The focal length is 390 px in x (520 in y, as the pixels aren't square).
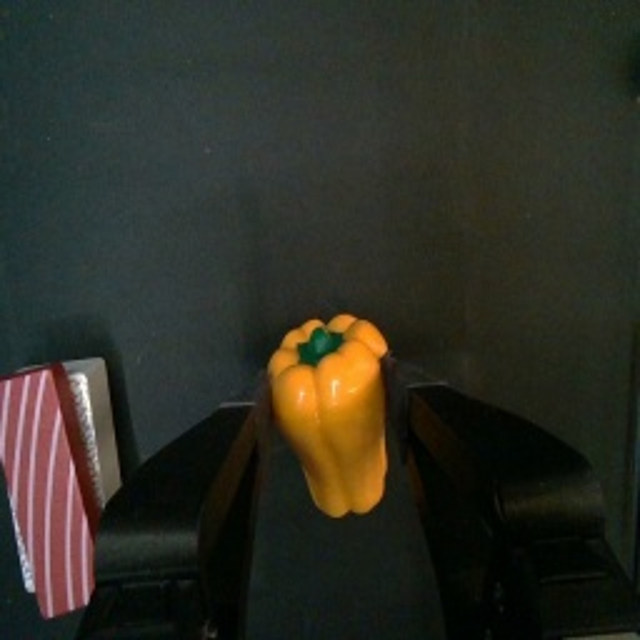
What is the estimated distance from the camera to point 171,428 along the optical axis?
0.180m

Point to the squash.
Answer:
(333, 413)

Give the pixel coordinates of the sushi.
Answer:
(51, 481)
